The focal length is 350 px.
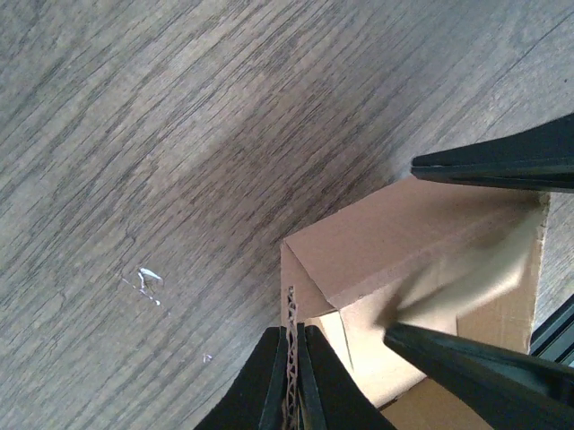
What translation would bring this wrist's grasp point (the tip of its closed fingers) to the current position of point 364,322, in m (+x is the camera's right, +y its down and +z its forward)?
(0.025, 0.001, 0.026)

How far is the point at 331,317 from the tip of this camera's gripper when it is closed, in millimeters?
23

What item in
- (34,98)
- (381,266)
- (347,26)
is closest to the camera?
(381,266)

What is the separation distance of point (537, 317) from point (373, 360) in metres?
0.23

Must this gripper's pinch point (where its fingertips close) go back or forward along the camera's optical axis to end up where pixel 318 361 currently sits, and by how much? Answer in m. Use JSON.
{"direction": "back", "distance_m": 0.026}

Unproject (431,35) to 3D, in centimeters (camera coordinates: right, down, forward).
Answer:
(7.6, -9.8, 18.7)

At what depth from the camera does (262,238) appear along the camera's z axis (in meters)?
0.20

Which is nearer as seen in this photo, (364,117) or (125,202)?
(125,202)

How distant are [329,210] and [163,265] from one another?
0.312 feet

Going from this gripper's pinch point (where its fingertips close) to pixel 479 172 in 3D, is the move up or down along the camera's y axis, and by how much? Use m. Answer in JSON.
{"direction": "up", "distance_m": 0.049}

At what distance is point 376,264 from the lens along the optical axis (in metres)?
0.12

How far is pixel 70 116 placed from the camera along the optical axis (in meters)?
0.15

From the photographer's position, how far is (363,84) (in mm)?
184

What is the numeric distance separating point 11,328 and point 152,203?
0.09 metres

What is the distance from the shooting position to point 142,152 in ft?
0.54

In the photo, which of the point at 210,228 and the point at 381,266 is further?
the point at 210,228

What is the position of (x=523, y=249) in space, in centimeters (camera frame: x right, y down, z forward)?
(8.6, 1.2, 12.8)

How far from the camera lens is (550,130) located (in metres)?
0.09

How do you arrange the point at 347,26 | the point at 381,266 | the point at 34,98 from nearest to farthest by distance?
1. the point at 381,266
2. the point at 34,98
3. the point at 347,26

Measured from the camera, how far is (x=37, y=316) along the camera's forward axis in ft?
0.57

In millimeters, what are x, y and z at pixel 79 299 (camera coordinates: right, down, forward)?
(-107, 41, 177)

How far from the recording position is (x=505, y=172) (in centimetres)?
10.2

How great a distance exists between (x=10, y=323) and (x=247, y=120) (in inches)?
6.05

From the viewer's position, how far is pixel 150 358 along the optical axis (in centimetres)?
19.7

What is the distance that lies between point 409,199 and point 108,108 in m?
0.14

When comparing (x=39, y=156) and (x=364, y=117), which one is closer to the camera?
(x=39, y=156)

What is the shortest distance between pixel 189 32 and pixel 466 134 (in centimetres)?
16.5
